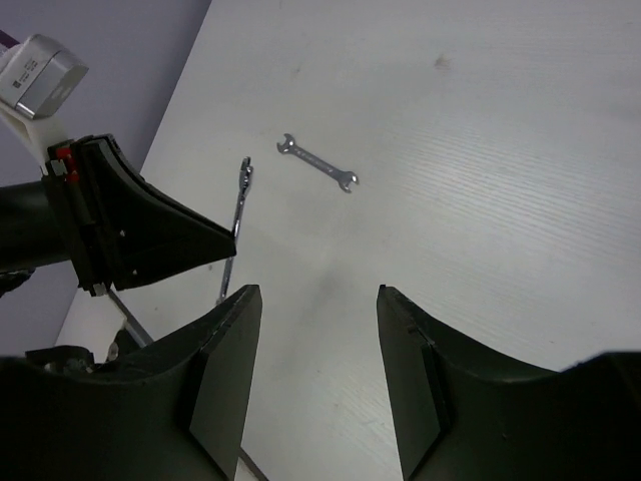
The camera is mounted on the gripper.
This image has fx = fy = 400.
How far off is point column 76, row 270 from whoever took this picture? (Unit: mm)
Roughly 246 millimetres
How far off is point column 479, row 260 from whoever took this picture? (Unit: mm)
Roughly 311 millimetres
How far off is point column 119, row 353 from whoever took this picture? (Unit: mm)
Roughly 587 millimetres
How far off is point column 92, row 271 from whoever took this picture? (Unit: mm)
Roughly 248 millimetres
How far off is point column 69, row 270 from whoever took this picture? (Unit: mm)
Roughly 707 millimetres
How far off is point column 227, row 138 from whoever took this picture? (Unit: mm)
Roughly 550 millimetres
